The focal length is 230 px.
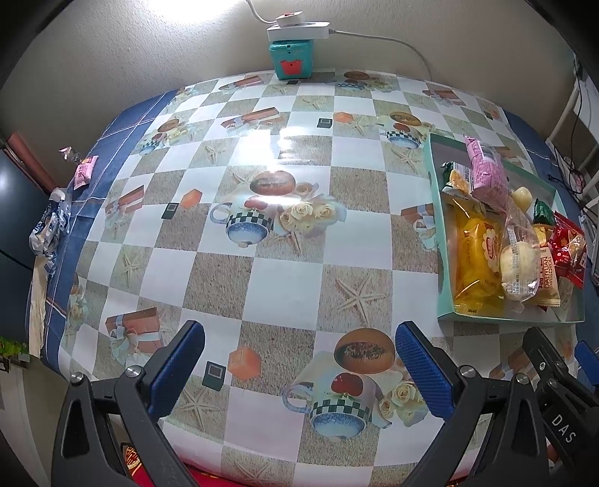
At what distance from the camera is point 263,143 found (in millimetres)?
287

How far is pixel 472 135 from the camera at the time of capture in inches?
10.69

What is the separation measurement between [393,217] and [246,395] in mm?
224

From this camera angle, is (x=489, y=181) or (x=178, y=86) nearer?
(x=489, y=181)

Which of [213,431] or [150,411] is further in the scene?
[213,431]

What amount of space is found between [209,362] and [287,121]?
32.8cm

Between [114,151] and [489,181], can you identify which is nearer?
[489,181]

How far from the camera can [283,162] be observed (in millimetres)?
268

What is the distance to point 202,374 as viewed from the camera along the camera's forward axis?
179 millimetres

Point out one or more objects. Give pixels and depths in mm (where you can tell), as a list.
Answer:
- teal box (291, 60): 321 mm
- white power strip (298, 30)

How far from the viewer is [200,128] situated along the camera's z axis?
0.32 metres

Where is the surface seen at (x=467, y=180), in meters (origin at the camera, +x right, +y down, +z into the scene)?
(0.195, -0.089, 0.202)

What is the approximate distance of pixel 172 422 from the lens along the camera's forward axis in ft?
0.52

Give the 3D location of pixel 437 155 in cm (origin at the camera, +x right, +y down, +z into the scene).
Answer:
(18.6, -13.6, 24.5)

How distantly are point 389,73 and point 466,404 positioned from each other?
566mm

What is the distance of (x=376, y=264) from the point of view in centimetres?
20.8

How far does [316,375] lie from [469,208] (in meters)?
0.22

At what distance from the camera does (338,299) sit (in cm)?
19.9
